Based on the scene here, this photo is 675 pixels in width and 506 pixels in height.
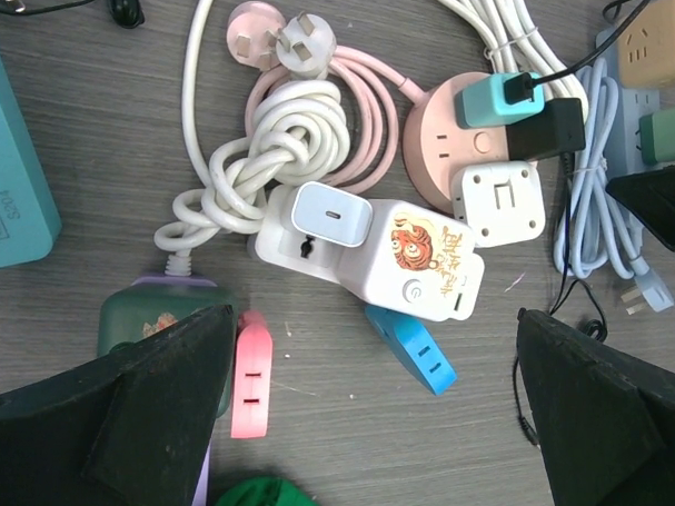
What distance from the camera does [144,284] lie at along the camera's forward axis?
260 mm

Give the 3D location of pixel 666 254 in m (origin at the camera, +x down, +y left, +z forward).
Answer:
(0.001, -0.317, 0.433)

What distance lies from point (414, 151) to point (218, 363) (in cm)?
23.2

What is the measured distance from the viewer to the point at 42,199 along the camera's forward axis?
256mm

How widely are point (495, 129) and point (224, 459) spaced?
29.0 centimetres

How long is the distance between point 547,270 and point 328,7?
0.869ft

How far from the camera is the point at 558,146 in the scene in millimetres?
297

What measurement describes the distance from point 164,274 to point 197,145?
3.17 inches

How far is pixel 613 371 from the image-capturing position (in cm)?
8.5

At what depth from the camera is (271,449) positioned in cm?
32.4

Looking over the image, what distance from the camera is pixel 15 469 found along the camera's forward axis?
6.4 centimetres

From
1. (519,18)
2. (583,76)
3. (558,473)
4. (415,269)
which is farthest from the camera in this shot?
(583,76)

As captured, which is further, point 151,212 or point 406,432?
point 406,432

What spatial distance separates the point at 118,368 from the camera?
0.313 ft

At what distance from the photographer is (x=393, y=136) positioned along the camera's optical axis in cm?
33.7

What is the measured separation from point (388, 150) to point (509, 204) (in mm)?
92

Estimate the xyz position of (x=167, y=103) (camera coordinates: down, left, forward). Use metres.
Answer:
(-0.090, 0.102, 0.300)

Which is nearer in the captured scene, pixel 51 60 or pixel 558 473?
pixel 558 473

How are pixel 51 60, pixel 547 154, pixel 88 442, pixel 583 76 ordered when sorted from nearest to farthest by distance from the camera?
pixel 88 442 < pixel 51 60 < pixel 547 154 < pixel 583 76

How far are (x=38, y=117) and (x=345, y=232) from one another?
7.22 inches

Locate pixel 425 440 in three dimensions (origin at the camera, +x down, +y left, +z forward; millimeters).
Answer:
(143, -67, 358)

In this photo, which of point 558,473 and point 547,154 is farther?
point 547,154

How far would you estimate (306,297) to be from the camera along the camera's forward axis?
0.33 metres
